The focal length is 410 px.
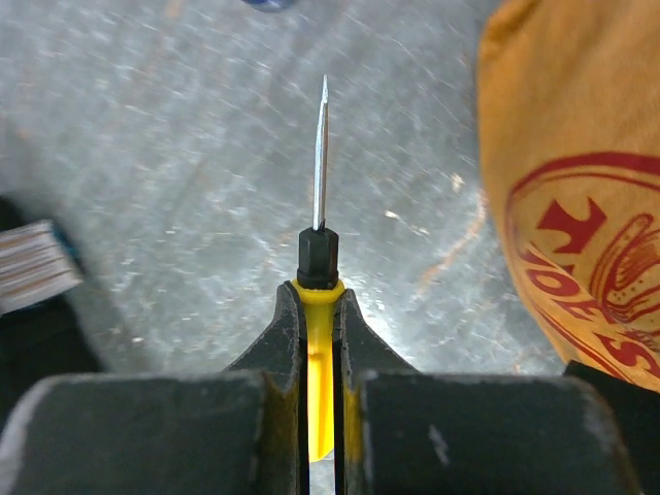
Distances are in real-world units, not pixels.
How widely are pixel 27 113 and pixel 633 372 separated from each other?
0.474 metres

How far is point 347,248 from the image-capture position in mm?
295

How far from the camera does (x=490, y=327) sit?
0.910 feet

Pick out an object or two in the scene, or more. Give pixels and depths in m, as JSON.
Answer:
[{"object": "screwdriver", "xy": [320, 258], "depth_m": 0.131}]

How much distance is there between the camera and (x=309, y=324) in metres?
0.108

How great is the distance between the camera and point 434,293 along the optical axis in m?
0.284

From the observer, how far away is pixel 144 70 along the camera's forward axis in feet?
1.019

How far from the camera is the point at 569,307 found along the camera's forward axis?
6.96 inches

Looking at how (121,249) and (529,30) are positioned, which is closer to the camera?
(529,30)

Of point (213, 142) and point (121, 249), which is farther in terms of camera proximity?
point (121, 249)

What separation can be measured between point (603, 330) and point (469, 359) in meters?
0.121

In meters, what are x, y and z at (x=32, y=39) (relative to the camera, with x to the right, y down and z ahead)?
(-0.248, -0.175, 0.335)

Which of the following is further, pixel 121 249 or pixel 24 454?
pixel 121 249

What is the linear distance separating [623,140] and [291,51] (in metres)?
0.212

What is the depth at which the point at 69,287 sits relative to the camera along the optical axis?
36.3cm

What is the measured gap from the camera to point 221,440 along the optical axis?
3.1cm

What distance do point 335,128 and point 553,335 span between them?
0.187m

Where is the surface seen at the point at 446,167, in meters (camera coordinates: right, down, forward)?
(0.077, -0.053, 0.262)
